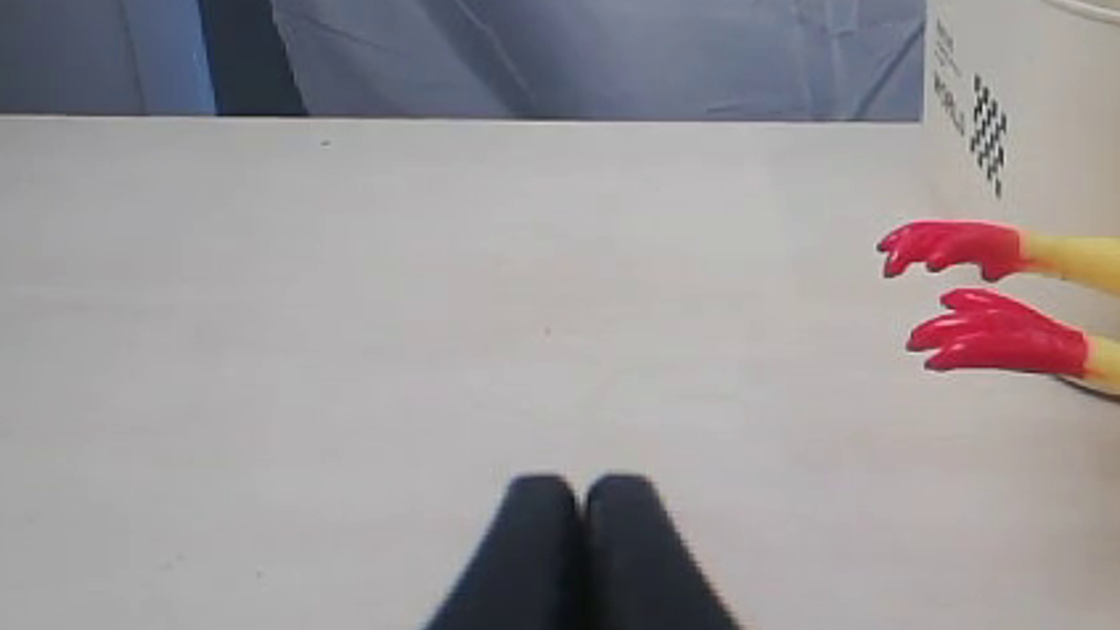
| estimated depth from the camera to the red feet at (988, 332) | 14 inches |
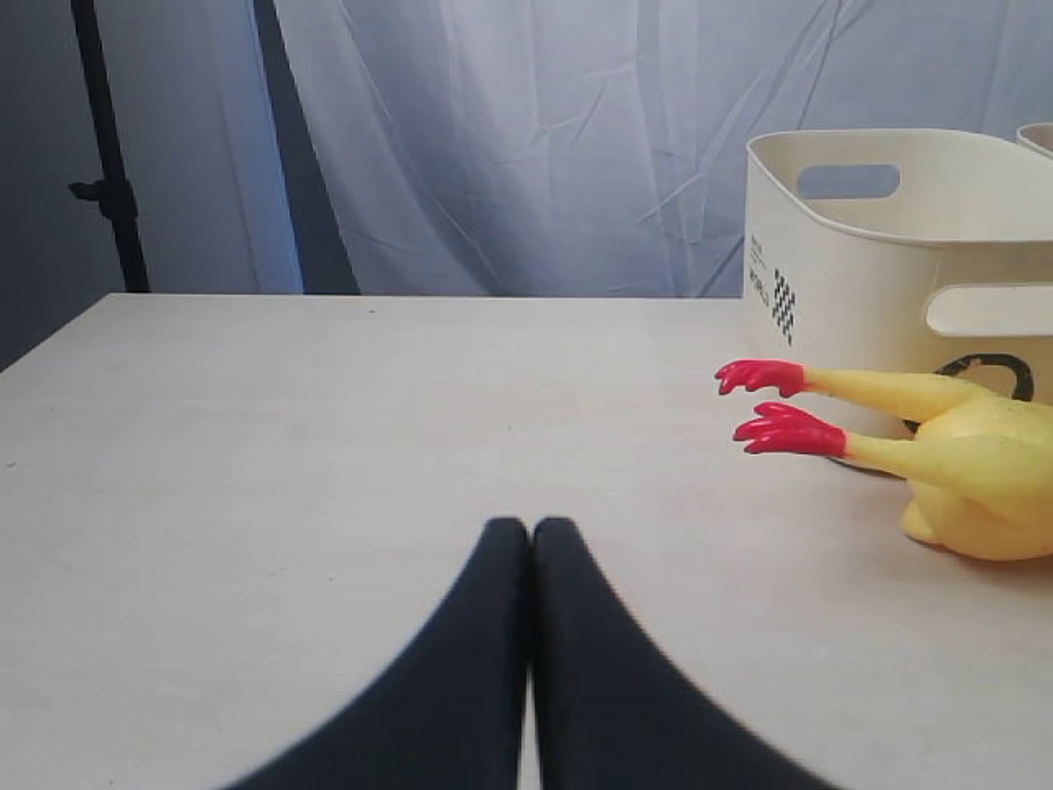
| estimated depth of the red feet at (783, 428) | 14 inches |
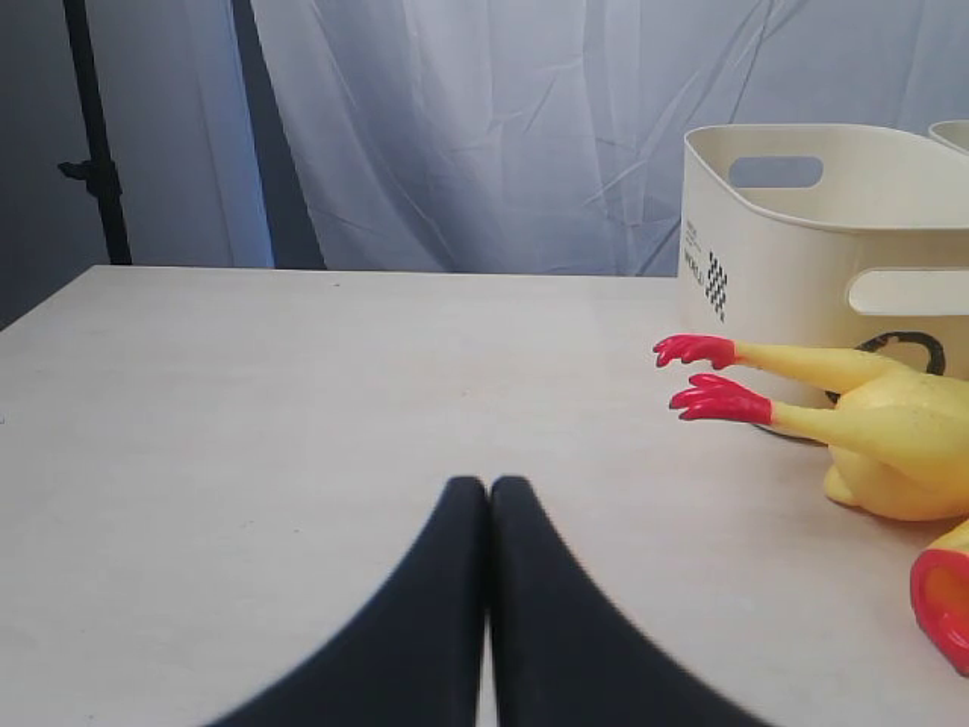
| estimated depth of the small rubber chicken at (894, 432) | 14 inches |
